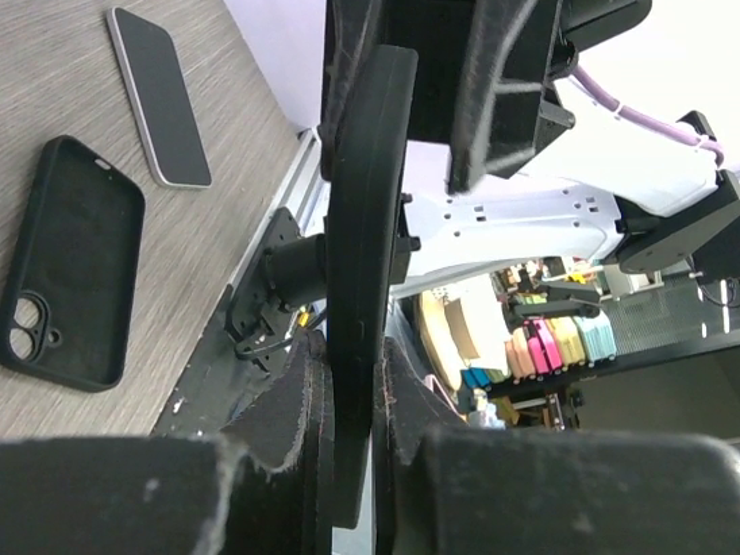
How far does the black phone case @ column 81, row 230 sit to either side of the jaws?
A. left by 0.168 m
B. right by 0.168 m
A
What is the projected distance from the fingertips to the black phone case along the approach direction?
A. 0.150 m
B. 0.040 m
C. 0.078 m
A
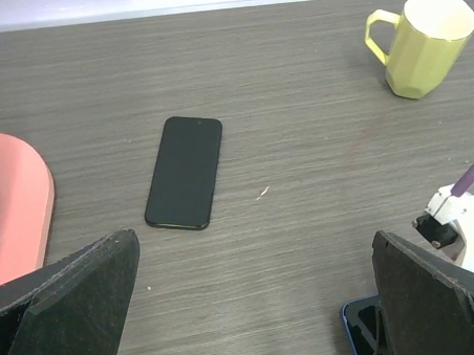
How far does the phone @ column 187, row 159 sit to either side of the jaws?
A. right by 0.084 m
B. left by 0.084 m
B
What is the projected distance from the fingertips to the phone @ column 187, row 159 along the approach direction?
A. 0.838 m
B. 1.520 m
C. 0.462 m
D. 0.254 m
D
